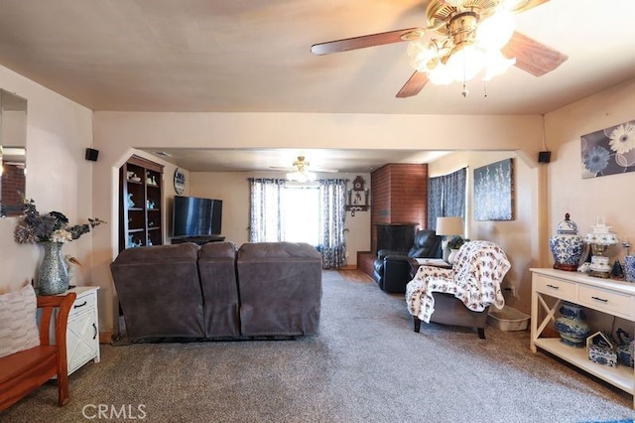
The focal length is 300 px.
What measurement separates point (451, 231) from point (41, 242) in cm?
434

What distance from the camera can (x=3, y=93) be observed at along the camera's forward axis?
6.72 ft

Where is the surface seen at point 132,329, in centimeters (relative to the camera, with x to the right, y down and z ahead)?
(-171, 109, 273)

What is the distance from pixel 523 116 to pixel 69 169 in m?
4.40

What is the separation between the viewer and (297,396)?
2.00 meters

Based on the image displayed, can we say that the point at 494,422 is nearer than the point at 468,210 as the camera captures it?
Yes

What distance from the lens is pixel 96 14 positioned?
58.1 inches

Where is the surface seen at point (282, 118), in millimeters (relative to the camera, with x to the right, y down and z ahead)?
(-354, -932, 2965)

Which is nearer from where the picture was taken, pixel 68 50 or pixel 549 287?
pixel 68 50

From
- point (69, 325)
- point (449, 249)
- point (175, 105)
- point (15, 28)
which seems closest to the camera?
point (15, 28)

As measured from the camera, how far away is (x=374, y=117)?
118 inches

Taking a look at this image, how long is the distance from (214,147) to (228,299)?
1503 millimetres

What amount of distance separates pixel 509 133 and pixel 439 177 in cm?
228

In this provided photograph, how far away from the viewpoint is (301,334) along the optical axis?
2.84m

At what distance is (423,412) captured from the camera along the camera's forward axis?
184cm

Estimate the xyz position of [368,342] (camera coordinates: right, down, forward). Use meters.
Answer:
(0.49, 1.26, 2.85)

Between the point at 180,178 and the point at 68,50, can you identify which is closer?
the point at 68,50

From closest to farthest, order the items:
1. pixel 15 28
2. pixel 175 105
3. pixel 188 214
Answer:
1. pixel 15 28
2. pixel 175 105
3. pixel 188 214

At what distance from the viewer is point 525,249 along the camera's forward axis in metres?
3.27

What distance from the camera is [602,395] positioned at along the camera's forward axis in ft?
6.56

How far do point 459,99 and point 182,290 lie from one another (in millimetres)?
3018

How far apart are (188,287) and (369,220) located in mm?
4880

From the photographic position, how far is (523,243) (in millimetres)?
3295
